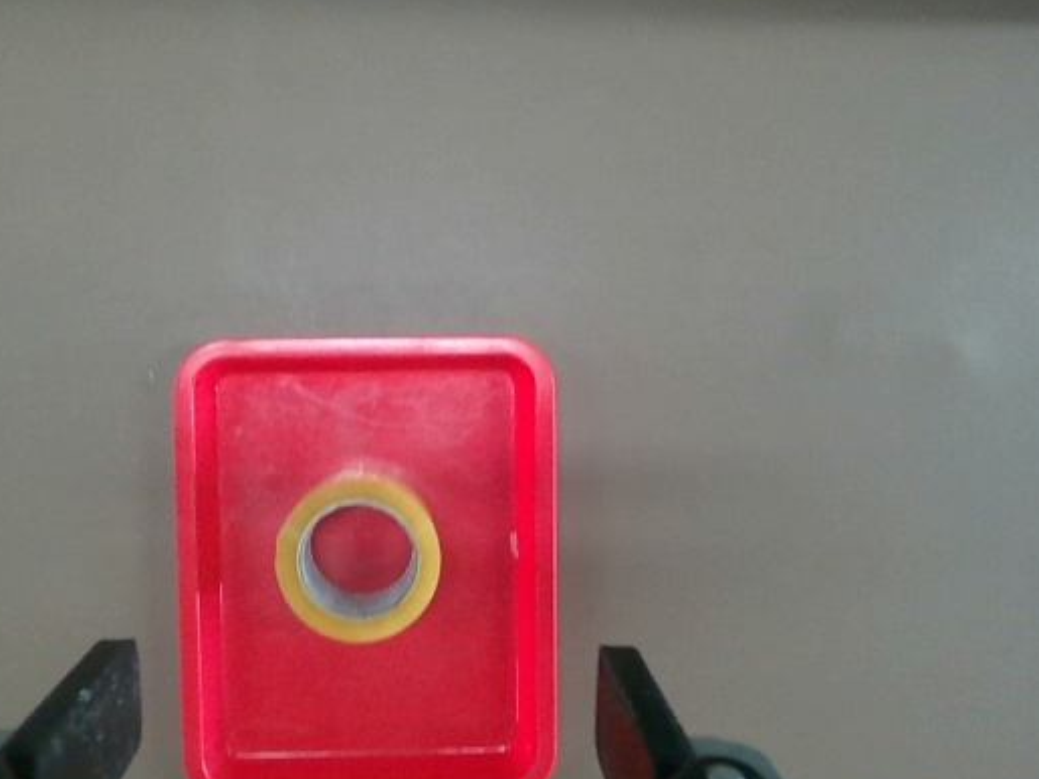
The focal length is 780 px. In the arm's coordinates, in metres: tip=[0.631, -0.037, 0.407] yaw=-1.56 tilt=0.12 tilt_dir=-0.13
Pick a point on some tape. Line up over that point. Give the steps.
Tape: at (352, 618)
Going straight down, the gripper lands at: (398, 463)
Offset right in the image ≈ -0.032 m
Offset up in the image ≈ -0.101 m
Image right, in the arm's axes = (cos(yaw), sin(yaw)) = (cos(-1.56), sin(-1.56)) = (0.011, -1.000)
Image up, in the arm's axes = (-sin(yaw), cos(yaw)) = (1.000, 0.011)
Move = offset right * image right + offset up * image up = -0.032 * (0.011, -1.000) + (-0.101) * (1.000, 0.011) = (-0.101, 0.031) m
Target = tip + move = (0.631, -0.037) + (-0.101, 0.031) = (0.530, -0.006) m
Length of the move = sqrt((-0.101)^2 + 0.031^2) = 0.106 m
Lined up already (within 0.02 m)? 0.106 >= 0.02, so no
